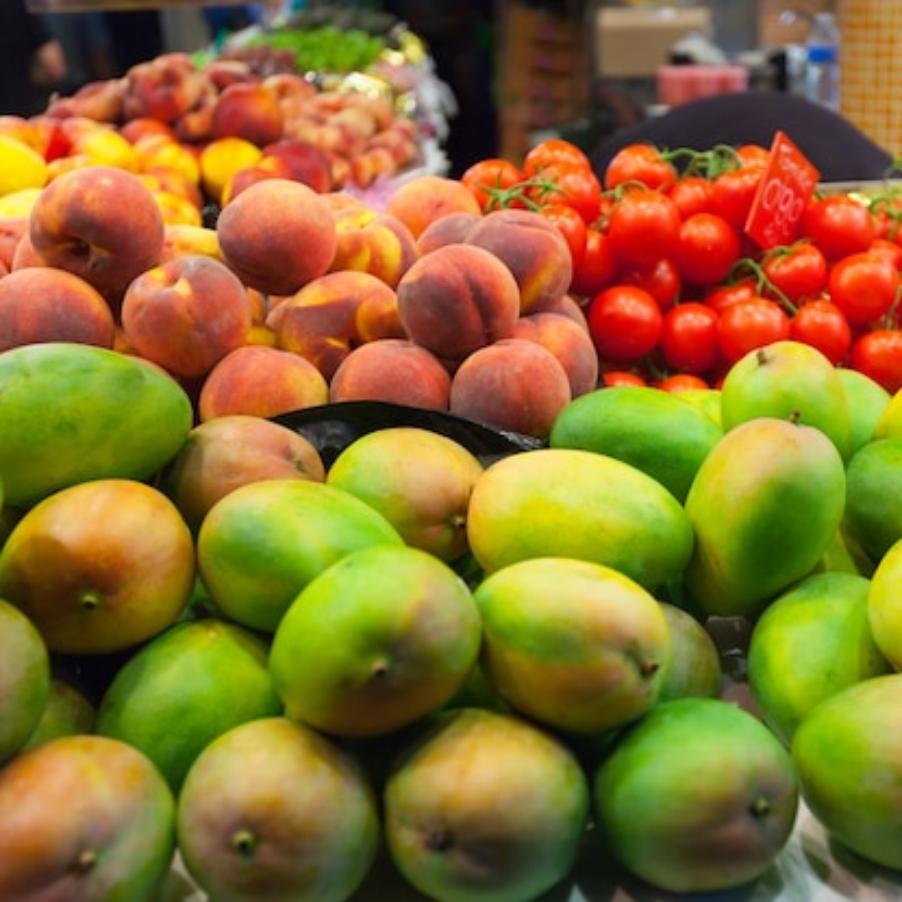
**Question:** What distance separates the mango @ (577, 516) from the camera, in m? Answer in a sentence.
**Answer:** Relative to the camera, the mango @ (577, 516) sits at a depth of 0.974 m.

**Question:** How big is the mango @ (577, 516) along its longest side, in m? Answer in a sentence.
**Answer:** Measured end to end, the mango @ (577, 516) is approximately 0.115 m.

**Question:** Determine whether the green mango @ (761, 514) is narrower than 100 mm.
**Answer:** yes

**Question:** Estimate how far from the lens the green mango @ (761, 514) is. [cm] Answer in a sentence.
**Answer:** The camera is separated from the green mango @ (761, 514) by 97.8 cm.

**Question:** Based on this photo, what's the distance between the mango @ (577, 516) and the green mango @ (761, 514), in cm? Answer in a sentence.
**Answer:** The vector from the mango @ (577, 516) to the green mango @ (761, 514) has a length of 9.3 cm.

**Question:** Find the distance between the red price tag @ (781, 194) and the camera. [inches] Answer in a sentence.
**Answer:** In this image, the depth of the red price tag @ (781, 194) is roughly 66.5 in.

